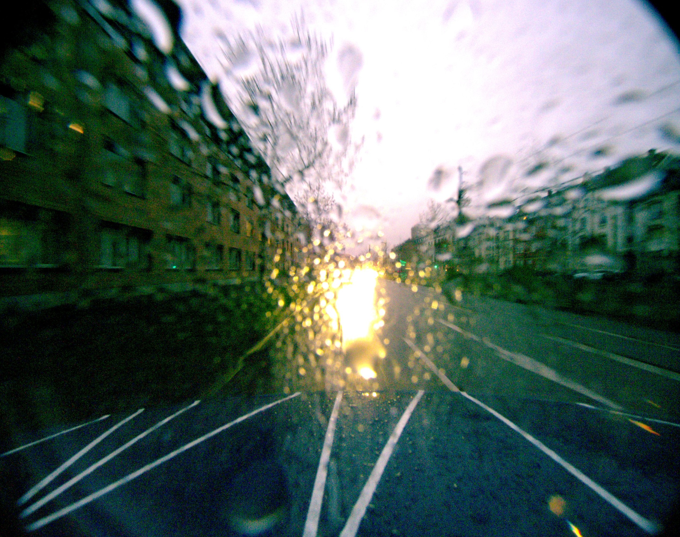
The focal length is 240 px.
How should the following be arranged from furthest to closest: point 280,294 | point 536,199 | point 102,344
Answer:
1. point 536,199
2. point 280,294
3. point 102,344

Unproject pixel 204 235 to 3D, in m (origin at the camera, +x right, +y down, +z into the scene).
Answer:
(-9.65, -2.52, 16.85)

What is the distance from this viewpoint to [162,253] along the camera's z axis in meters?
12.9

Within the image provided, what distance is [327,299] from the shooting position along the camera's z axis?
44.5ft

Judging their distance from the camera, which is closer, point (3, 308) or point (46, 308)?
point (3, 308)

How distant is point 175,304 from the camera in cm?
1023

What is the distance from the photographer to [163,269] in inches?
509

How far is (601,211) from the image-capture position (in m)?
37.0

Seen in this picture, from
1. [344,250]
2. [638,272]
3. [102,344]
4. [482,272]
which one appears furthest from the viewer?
[482,272]

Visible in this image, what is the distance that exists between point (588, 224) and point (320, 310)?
51164 millimetres

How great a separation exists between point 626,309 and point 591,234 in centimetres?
4331

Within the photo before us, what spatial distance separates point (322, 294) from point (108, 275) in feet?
34.0

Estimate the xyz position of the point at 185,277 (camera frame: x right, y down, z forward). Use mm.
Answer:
(-9633, 362, 14741)

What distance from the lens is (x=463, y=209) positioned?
53.6 feet

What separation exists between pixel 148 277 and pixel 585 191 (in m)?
63.0

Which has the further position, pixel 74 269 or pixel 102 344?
pixel 74 269

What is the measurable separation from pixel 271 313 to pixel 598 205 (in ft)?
175

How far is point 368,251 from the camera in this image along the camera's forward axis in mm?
73152

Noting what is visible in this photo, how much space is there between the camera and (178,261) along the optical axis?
594 inches

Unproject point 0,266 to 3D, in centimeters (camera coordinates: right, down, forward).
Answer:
(-1133, -15, 795)

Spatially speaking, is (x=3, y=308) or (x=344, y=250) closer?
(x=3, y=308)

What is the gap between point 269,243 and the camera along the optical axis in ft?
109

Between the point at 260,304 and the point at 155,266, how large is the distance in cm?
722
